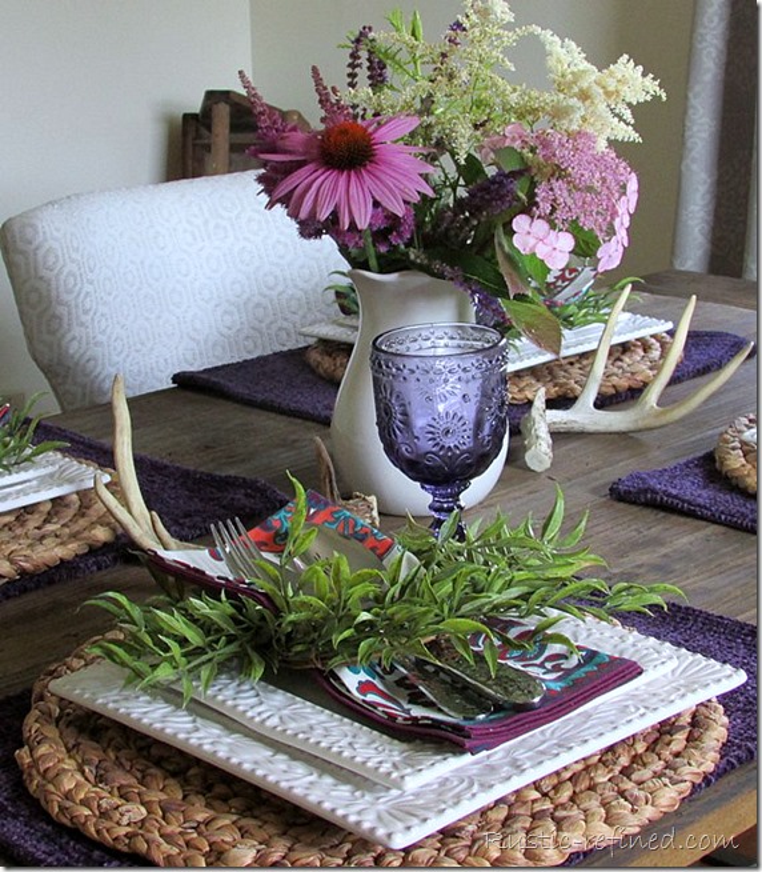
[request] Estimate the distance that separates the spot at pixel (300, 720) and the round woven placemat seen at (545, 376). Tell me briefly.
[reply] Estimated: 2.6 feet.
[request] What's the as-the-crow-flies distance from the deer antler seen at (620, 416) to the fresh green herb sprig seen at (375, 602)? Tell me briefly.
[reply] About 2.0 feet apart.
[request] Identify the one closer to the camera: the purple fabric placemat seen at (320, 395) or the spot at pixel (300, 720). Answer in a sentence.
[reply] The spot at pixel (300, 720) sits closer.
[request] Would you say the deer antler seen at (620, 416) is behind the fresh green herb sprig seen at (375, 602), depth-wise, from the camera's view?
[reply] Yes
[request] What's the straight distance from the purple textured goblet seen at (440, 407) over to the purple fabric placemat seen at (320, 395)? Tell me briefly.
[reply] Roughly 1.7 feet in a straight line.
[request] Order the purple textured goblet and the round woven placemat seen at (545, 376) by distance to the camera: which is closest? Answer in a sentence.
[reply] The purple textured goblet is closer to the camera.
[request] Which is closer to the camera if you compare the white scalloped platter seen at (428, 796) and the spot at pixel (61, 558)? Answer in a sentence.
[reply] The white scalloped platter seen at (428, 796) is the nearer one.
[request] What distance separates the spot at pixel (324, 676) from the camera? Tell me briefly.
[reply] About 4.1 feet.
